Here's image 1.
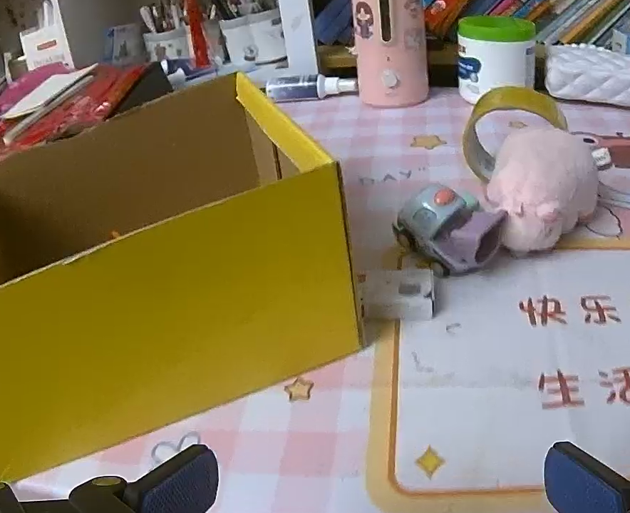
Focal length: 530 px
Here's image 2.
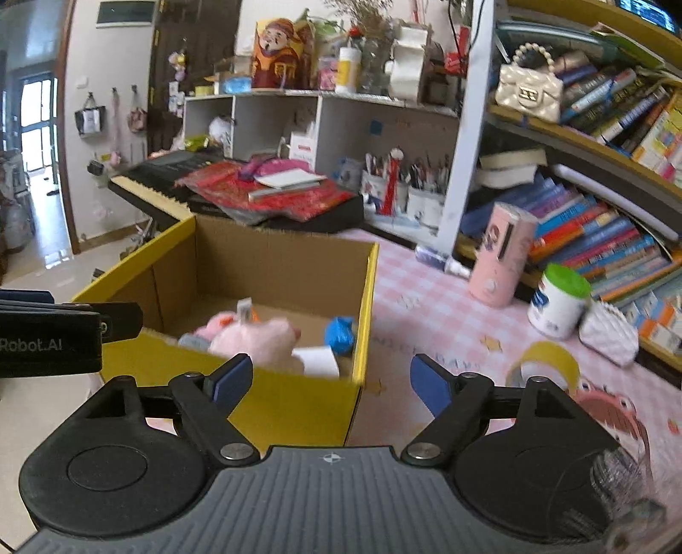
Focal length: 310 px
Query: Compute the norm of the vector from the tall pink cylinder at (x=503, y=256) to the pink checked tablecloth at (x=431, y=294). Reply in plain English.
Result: Around 13.6 cm.
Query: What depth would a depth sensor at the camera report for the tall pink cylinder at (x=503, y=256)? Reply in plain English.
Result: I'd estimate 45.0 cm.
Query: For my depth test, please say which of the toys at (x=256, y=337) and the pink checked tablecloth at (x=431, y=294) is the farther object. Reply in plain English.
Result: The pink checked tablecloth is deeper.
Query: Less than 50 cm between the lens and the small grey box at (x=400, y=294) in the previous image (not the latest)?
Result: Yes.
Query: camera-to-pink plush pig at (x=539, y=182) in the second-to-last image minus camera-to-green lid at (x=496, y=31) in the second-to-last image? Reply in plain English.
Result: Around -21.0 cm, I think.
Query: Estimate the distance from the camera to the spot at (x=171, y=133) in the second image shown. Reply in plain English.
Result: 175.9 cm or so.
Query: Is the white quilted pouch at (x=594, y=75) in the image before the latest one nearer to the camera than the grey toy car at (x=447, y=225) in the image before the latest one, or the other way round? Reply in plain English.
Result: The grey toy car, it seems.
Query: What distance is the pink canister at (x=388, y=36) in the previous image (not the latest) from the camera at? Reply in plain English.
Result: About 56.2 cm.
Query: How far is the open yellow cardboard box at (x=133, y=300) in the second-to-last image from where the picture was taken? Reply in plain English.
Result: It's roughly 23.3 cm from the lens.
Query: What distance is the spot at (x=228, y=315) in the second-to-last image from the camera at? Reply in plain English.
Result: Looks like 25.2 cm.
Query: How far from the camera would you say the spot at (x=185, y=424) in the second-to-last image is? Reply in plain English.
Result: Looks like 27.7 cm.
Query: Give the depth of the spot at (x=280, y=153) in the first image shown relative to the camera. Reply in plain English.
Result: Roughly 33.2 cm from the viewpoint.
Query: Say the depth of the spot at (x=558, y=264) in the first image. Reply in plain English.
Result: The camera is 33.8 cm from the spot at (x=558, y=264) in the first image.
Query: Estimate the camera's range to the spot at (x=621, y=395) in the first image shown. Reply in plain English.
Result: Maybe 24.3 cm.
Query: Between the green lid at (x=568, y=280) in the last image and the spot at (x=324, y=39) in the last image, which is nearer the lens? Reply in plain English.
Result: That would be the green lid at (x=568, y=280) in the last image.
